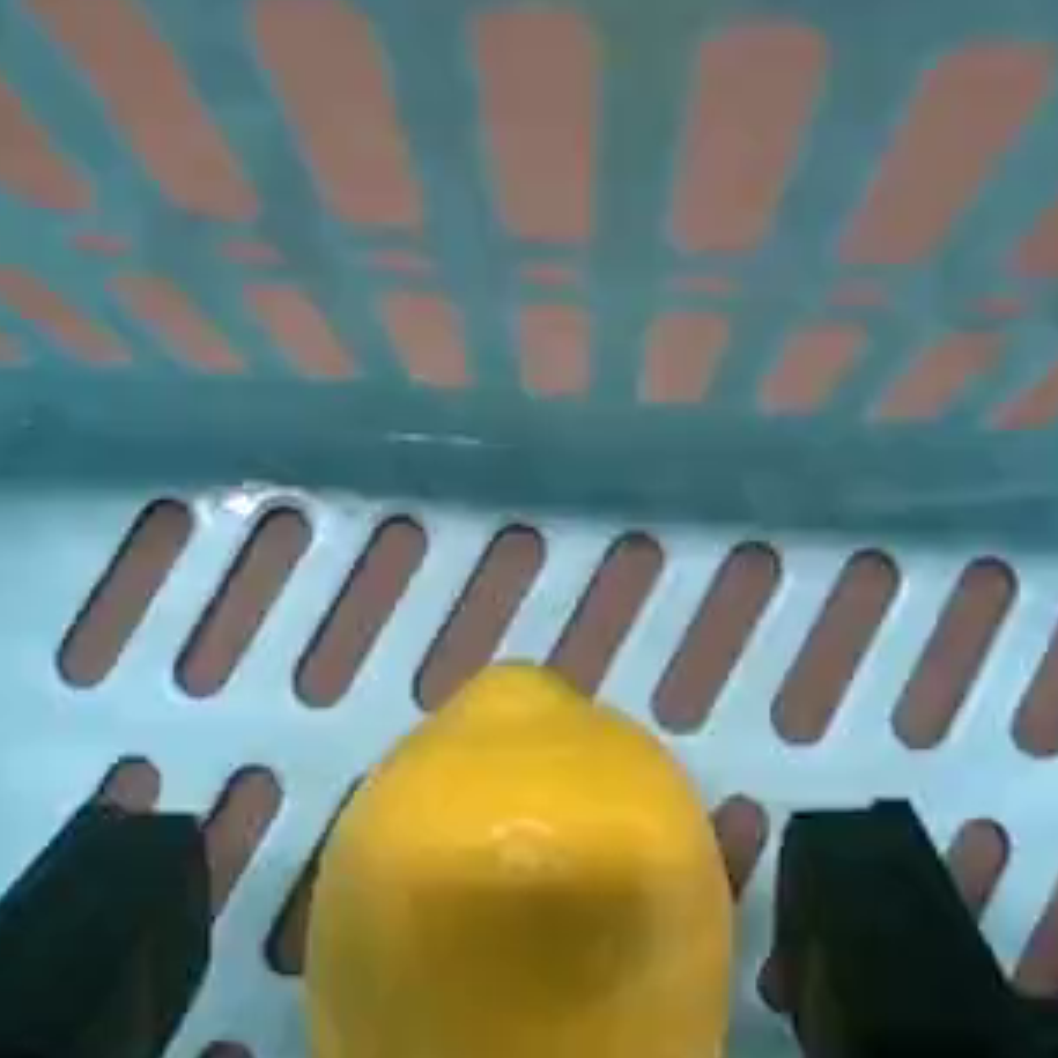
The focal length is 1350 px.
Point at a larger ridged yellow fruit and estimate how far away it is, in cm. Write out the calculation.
Location: (518, 941)
Edges: (306, 950), (730, 950)
Size in the image = 730 - 306 = 424 px
Real size ~ 6.4 cm
Depth = focal length * real size / size in the image = 1350 * 6.4 / 424 = 20.4 cm
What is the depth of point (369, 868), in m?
0.196
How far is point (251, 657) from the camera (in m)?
0.245
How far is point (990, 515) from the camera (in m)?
0.249
